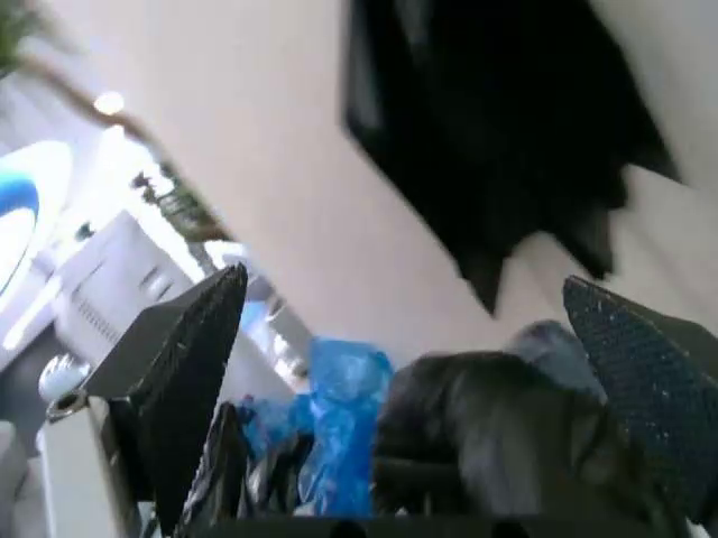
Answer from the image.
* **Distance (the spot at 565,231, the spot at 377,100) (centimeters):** 20.1
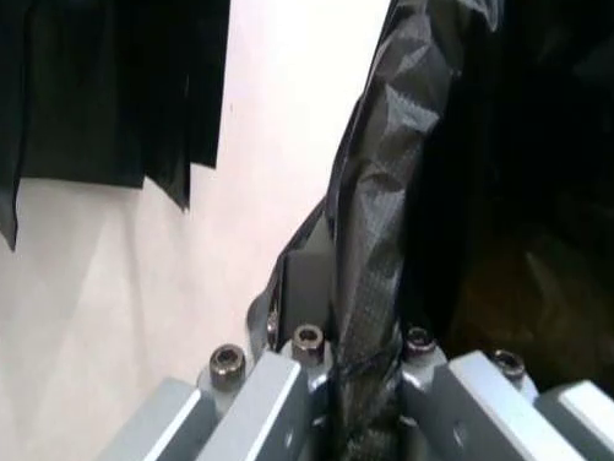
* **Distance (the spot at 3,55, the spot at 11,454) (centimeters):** 29.6
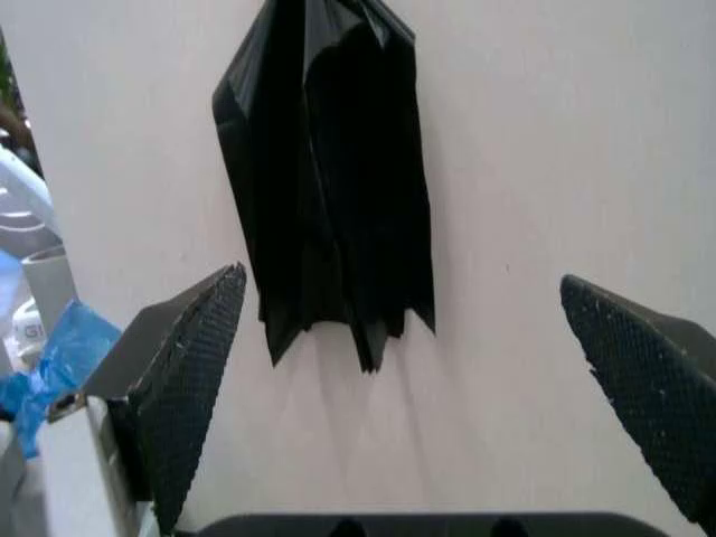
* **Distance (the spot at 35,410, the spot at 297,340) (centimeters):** 44.1
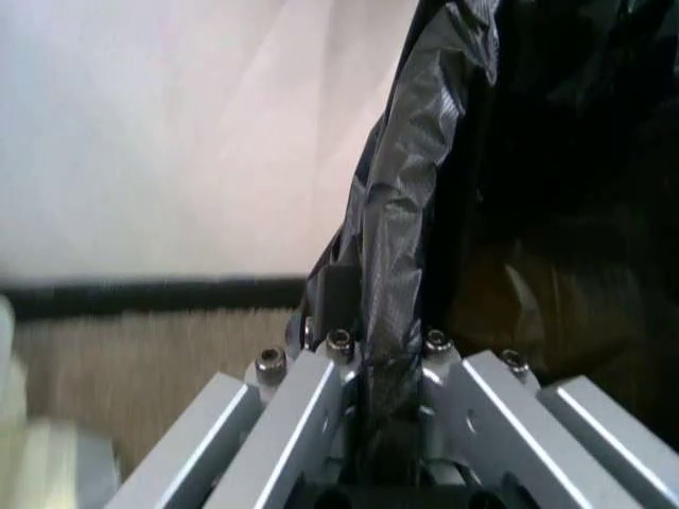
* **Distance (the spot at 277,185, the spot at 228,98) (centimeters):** 10.0
